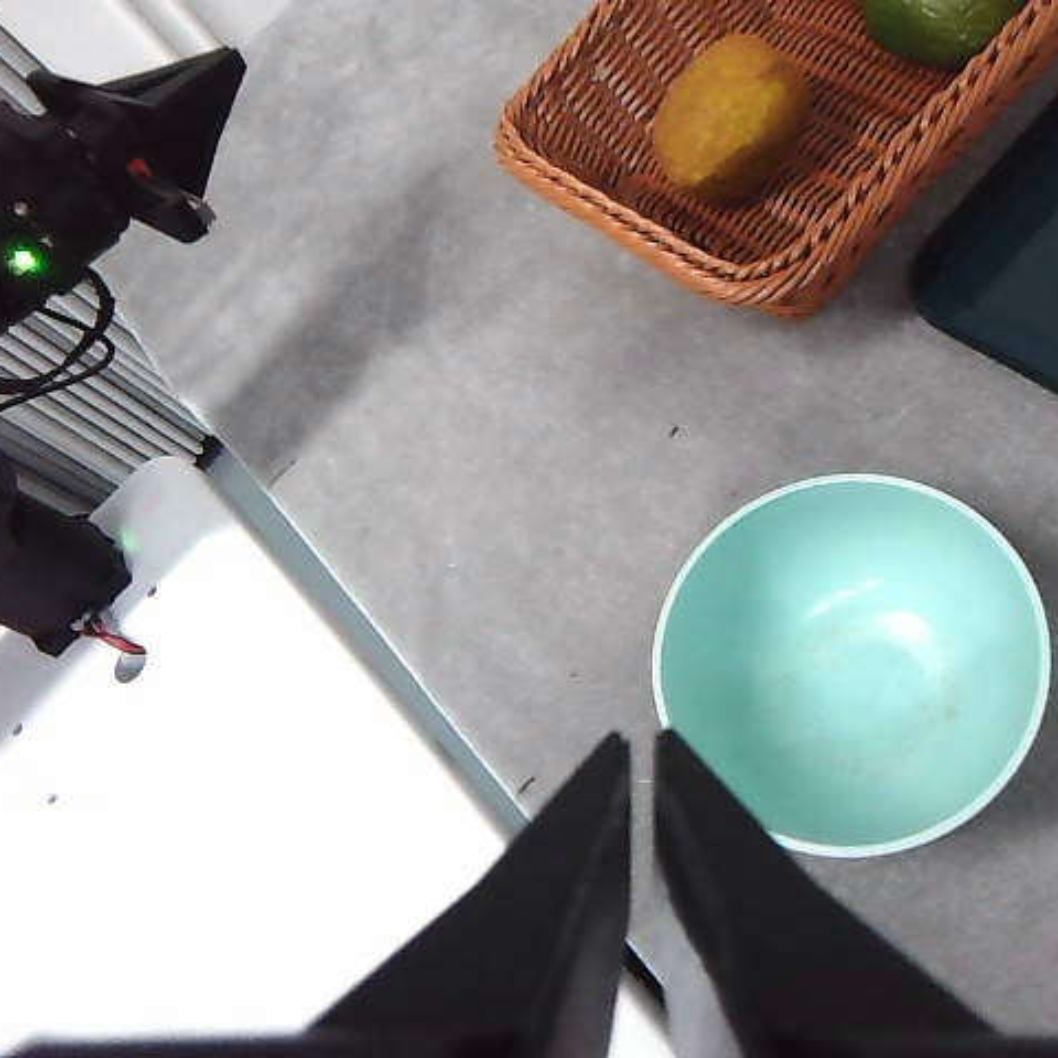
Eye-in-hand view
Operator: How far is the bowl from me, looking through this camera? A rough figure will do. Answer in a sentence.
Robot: From where the picture was taken, the bowl is about 358 mm away.
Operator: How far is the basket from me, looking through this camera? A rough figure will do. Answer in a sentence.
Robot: From where the picture was taken, the basket is about 454 mm away.
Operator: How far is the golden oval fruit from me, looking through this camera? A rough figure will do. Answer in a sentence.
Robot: From where the picture was taken, the golden oval fruit is about 417 mm away.
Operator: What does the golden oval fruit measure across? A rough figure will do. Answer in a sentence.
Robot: The width across the golden oval fruit works out to 60 mm.
